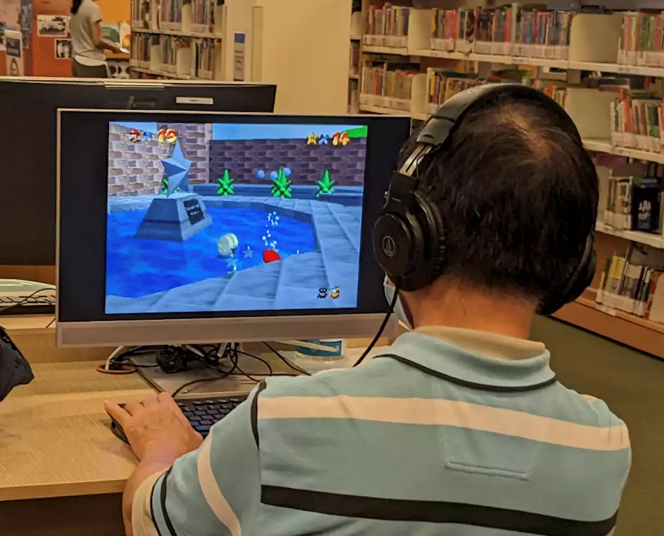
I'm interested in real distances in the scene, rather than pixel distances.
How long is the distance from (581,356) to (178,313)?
311cm

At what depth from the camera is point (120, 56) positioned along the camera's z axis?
31.2 feet

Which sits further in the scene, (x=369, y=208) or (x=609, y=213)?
(x=609, y=213)

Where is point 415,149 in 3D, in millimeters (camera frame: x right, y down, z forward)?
(81, -115, 977)

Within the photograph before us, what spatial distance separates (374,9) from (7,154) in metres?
4.71

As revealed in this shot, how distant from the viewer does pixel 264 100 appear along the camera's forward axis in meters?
2.06

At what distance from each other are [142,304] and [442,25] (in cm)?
446

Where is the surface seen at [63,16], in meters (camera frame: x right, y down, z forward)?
(-2.31, -2.17, 8.69)

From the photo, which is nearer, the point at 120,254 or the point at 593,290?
the point at 120,254

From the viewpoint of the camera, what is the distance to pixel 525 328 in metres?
0.98

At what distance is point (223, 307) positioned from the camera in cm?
166

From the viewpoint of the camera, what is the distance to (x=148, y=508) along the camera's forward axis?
1.05 meters

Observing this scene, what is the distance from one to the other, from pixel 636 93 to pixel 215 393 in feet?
11.7

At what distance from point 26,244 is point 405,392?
1.25 m

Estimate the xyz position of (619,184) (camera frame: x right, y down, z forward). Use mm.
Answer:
(1313, -379, 4615)

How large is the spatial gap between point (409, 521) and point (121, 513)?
0.71 meters

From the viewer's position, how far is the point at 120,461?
136 cm

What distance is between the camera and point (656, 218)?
4634 mm

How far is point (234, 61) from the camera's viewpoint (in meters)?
5.28

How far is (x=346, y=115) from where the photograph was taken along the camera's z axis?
65.3 inches

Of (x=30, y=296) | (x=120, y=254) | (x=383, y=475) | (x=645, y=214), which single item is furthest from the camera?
(x=645, y=214)

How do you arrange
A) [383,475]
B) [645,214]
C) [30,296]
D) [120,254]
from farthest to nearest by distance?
1. [645,214]
2. [30,296]
3. [120,254]
4. [383,475]
